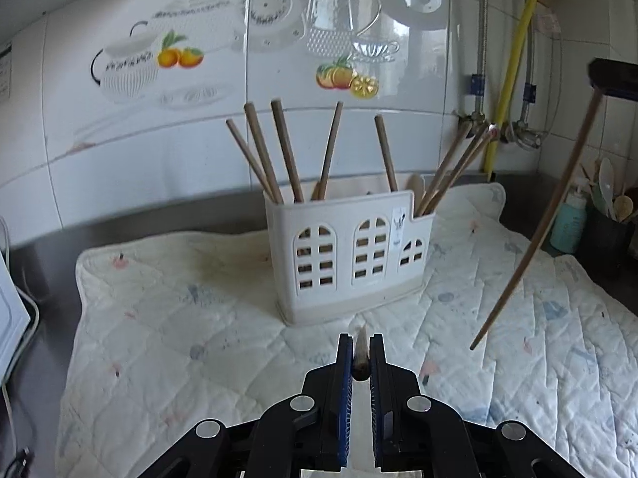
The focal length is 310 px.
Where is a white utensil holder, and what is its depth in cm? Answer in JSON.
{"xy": [350, 252], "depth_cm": 31.7}
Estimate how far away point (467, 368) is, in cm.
28.7
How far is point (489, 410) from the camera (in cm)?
24.2
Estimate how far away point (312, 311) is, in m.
0.335
